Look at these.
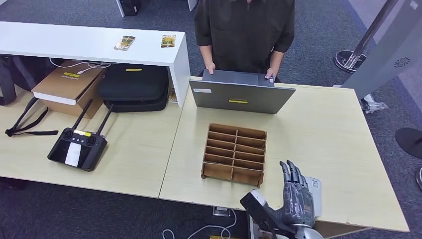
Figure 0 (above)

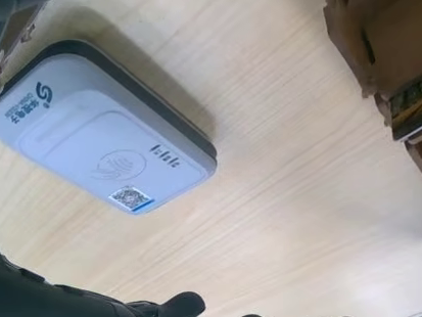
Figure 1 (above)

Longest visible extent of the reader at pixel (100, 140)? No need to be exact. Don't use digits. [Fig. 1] one hundred twenty-two millimetres
